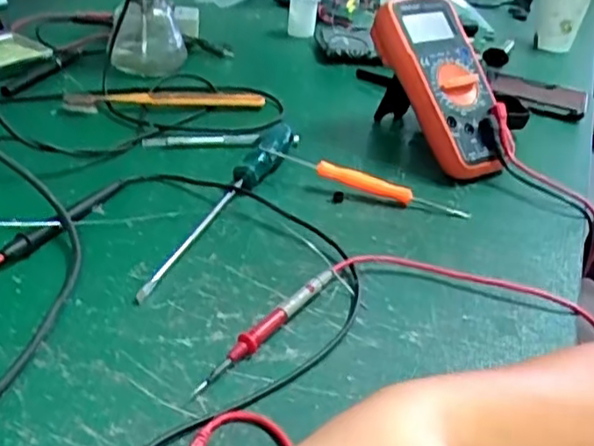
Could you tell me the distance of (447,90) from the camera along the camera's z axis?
0.56 m

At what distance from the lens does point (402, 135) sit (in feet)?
2.11

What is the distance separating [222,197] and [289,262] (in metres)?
0.09

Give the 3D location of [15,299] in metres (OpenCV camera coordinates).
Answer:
(-0.168, 0.046, 0.399)

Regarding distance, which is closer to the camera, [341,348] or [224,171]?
[341,348]

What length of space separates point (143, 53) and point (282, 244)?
1.117ft

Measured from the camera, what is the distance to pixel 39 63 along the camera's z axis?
68.4 cm

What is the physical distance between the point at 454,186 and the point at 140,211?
26.1 cm

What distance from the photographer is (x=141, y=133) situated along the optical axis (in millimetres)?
585

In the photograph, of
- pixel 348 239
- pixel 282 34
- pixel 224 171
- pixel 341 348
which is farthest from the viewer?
pixel 282 34

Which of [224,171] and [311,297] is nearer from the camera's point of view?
[311,297]

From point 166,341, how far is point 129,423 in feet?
0.20

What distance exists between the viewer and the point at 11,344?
0.37 meters

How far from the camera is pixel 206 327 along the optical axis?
0.40 meters

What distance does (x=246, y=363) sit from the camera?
0.37 m

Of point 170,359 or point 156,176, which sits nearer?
point 170,359

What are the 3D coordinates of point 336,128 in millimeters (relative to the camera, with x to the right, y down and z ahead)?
(38, -90, 635)

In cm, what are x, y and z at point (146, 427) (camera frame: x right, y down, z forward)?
(-7.4, 10.1, 33.1)

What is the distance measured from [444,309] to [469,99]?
235 mm

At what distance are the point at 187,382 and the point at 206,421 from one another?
0.03m

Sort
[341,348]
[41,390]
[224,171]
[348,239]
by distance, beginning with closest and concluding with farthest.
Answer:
[41,390] < [341,348] < [348,239] < [224,171]

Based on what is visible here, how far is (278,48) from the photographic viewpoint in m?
0.83

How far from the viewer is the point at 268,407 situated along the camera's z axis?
1.139 feet
